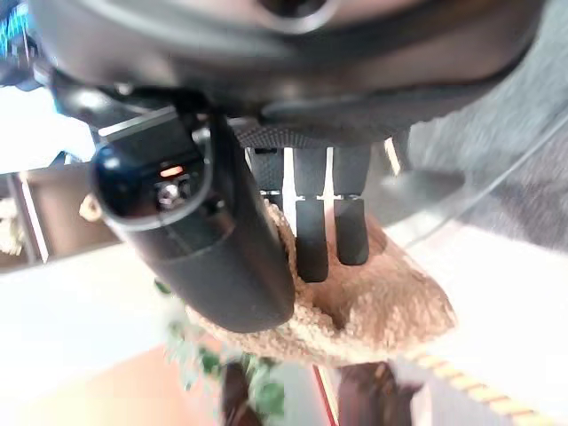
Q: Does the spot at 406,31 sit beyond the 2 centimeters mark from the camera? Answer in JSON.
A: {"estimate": true}
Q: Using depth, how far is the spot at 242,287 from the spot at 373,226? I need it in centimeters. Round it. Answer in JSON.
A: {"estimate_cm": 9}
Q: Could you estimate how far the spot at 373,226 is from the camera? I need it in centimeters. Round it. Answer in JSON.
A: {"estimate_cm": 14}
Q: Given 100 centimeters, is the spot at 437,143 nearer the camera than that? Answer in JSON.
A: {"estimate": true}
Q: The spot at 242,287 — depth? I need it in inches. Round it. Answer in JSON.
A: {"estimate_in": 3}
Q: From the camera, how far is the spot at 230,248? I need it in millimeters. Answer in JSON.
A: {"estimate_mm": 66}
